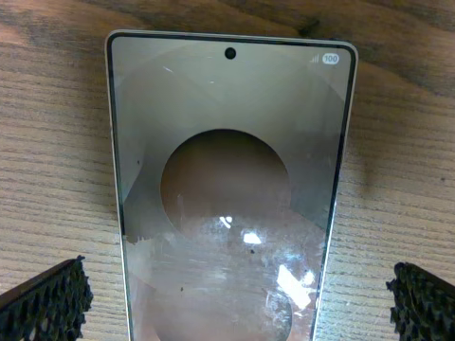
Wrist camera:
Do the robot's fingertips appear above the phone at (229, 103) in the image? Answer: no
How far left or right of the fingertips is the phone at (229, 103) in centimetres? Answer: left 0.5 centimeters
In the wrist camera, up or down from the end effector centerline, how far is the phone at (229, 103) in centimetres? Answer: up 4.8 centimeters
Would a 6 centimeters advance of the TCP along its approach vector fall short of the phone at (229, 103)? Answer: no
